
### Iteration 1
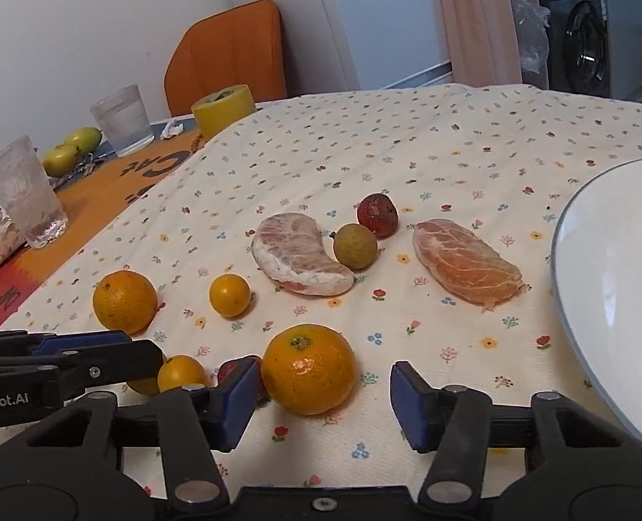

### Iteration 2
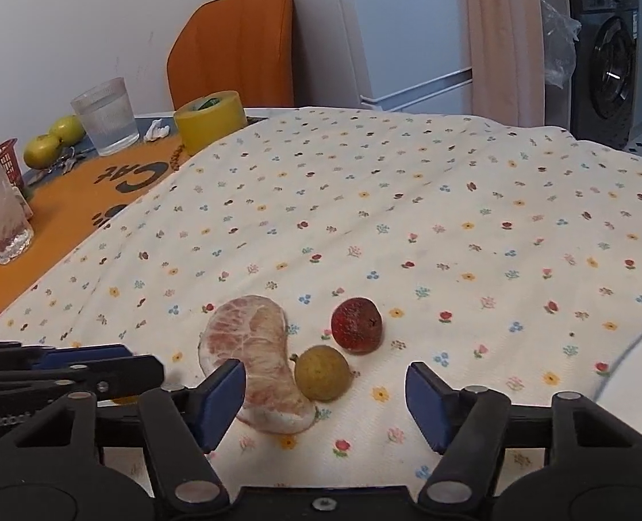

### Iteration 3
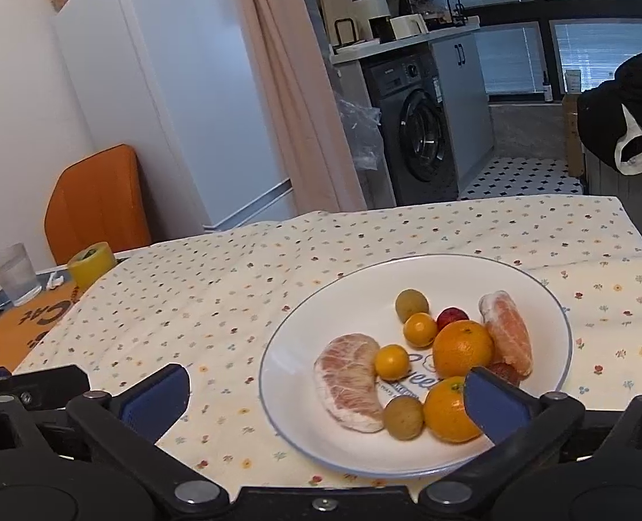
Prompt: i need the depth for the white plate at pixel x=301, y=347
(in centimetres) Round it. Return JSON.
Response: {"answer_cm": 32}

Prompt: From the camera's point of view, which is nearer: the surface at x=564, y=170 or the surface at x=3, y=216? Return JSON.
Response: {"answer": "surface at x=3, y=216"}

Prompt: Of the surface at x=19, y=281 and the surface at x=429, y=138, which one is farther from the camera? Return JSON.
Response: {"answer": "surface at x=429, y=138"}

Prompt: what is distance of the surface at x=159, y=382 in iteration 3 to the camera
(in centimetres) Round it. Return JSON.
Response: {"answer_cm": 11}

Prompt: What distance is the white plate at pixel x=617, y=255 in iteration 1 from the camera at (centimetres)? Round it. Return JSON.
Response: {"answer_cm": 17}

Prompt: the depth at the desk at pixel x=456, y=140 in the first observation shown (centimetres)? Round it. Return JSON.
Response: {"answer_cm": 34}

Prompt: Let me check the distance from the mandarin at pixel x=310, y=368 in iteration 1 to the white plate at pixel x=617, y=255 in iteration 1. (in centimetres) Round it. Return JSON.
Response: {"answer_cm": 16}

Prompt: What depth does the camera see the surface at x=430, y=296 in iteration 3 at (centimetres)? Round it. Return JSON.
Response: {"answer_cm": 34}

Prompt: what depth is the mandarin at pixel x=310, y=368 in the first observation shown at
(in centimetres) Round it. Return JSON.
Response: {"answer_cm": 16}

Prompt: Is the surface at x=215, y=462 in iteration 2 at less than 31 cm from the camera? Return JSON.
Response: {"answer": true}

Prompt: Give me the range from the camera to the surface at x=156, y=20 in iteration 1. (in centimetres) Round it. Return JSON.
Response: {"answer_cm": 110}

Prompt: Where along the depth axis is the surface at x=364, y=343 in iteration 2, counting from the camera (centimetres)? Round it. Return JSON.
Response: {"answer_cm": 20}

